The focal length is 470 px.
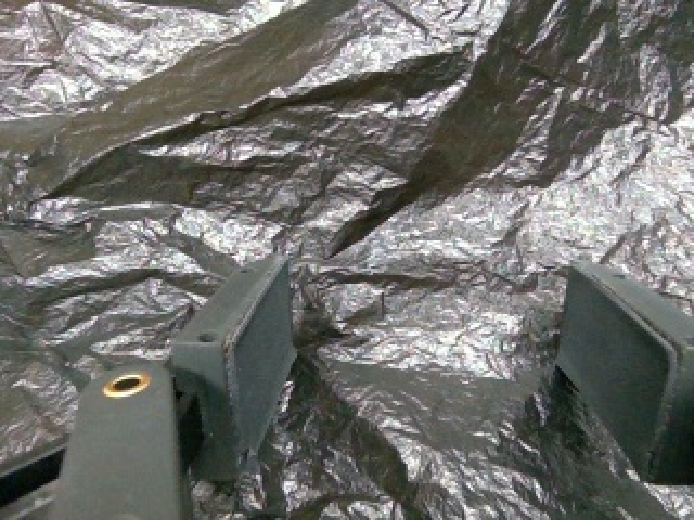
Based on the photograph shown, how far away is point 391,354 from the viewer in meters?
0.106

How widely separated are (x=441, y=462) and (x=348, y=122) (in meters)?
0.085

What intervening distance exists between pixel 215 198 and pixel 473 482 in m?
0.091

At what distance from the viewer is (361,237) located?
0.118 metres

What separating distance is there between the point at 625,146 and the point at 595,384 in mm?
73

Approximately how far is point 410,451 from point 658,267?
0.070m

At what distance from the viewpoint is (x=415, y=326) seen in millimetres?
109

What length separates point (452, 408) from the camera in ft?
0.326

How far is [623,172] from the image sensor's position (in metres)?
0.115

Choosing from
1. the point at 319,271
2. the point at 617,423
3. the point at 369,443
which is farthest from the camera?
the point at 319,271

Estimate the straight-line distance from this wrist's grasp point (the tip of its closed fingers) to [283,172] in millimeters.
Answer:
46

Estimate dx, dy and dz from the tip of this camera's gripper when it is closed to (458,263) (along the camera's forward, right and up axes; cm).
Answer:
(0.2, 0.9, 0.6)

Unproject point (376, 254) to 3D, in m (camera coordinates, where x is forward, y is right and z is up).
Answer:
(0.116, 0.007, 0.001)

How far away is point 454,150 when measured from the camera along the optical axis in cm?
12.2

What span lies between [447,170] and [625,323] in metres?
0.065

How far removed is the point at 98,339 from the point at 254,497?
0.053m

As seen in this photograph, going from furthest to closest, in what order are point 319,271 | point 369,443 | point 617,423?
point 319,271
point 369,443
point 617,423

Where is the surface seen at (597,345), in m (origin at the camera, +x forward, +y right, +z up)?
(0.076, 0.042, -0.014)

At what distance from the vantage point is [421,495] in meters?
0.089

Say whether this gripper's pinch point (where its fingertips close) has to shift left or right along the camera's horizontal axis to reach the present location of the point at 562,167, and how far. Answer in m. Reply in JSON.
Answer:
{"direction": "right", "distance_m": 0.038}

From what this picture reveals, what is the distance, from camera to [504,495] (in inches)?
3.48

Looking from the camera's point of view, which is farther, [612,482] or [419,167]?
[419,167]

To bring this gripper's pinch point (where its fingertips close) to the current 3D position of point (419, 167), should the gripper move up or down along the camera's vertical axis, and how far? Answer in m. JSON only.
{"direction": "up", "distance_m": 0.030}

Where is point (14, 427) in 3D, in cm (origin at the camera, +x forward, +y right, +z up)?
(10.1, -6.7, -3.4)

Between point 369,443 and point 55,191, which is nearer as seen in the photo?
point 369,443

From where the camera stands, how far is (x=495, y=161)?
0.121 m
